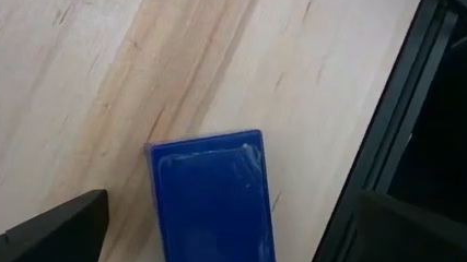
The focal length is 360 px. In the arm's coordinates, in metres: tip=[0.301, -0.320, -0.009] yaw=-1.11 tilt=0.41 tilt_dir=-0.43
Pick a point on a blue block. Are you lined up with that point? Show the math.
Blue block: at (212, 227)
Spot straight below the gripper: (235, 202)
Gap right in the image ~ -0.011 m
Gap up in the image ~ -0.002 m
Image right, in the arm's axes = (cos(yaw), sin(yaw)) = (cos(-1.11), sin(-1.11)) = (0.445, -0.896)
Image up, in the arm's axes = (-sin(yaw), cos(yaw)) = (0.896, 0.445)
Move = gap right * image right + gap up * image up = -0.011 * (0.445, -0.896) + (-0.002) * (0.896, 0.445) = (-0.007, 0.009) m
New position = tip + move = (0.301, -0.320) + (-0.007, 0.009) = (0.294, -0.311) m
Distance to move = sqrt((-0.007)**2 + 0.009**2) = 0.011 m
Lined up (within 0.02 m)? 0.011 < 0.02, so yes
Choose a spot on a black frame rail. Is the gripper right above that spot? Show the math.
Black frame rail: at (385, 149)
Spot straight below the gripper: (235, 202)
Gap right in the image ~ 0.064 m
Gap up in the image ~ 0.013 m
Image right, in the arm's axes = (cos(yaw), sin(yaw)) = (cos(-1.11), sin(-1.11)) = (0.445, -0.896)
Image up, in the arm's axes = (-sin(yaw), cos(yaw)) = (0.896, 0.445)
Move = gap right * image right + gap up * image up = 0.064 * (0.445, -0.896) + 0.013 * (0.896, 0.445) = (0.040, -0.052) m
New position = tip + move = (0.301, -0.320) + (0.040, -0.052) = (0.341, -0.372) m
Distance to move = sqrt(0.040**2 + (-0.052)**2) = 0.066 m
Lined up (within 0.02 m)? 0.066 >= 0.02, so no
